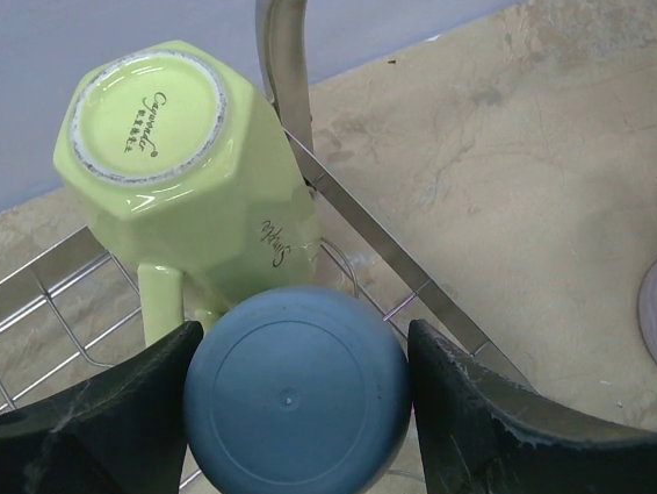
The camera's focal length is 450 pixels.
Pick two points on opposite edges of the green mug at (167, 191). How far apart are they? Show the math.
Actual span ~ 7.0 cm
Edges: (88, 226), (286, 139)
Apparent span = sqrt((286 - 88)**2 + (226 - 139)**2) = 216 px
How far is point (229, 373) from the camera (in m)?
0.11
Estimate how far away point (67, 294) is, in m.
0.28
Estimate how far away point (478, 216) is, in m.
0.29
